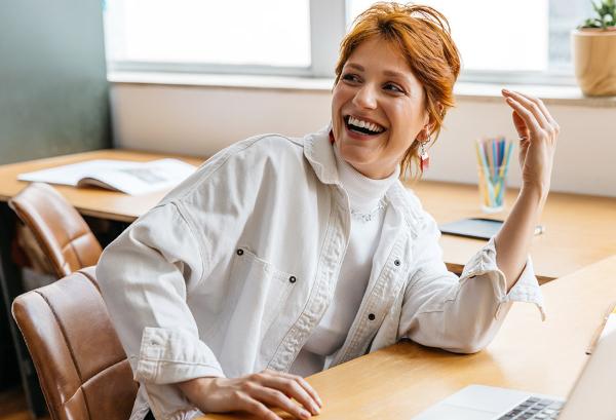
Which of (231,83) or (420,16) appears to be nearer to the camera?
(420,16)

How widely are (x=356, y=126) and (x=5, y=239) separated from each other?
1.77 meters

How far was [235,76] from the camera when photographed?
3605 millimetres

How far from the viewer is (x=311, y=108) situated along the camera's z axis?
10.3ft

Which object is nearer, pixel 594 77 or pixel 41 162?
pixel 594 77

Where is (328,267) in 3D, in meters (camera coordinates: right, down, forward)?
(0.03, 0.09, 1.57)

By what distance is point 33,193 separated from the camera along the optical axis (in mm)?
2355

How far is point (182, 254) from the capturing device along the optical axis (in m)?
1.42

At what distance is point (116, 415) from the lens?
1.58 m

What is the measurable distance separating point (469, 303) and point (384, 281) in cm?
16

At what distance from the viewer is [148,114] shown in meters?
3.60

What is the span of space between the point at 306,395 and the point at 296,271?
339 millimetres

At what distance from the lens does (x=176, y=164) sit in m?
3.13

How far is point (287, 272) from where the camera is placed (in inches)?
60.6

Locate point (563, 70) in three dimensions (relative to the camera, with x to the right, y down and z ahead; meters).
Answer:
(0.77, -0.42, 2.91)

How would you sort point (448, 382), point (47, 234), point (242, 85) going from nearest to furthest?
1. point (448, 382)
2. point (47, 234)
3. point (242, 85)

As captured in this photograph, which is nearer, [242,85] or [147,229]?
[147,229]

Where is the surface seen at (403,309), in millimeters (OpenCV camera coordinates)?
(161, 167, 1607)

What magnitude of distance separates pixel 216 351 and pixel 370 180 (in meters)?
0.38

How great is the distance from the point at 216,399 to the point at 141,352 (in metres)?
0.15

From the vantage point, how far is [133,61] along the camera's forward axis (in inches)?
154

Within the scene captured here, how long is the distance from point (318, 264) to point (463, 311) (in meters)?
0.24

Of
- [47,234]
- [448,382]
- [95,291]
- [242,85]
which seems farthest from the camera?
[242,85]
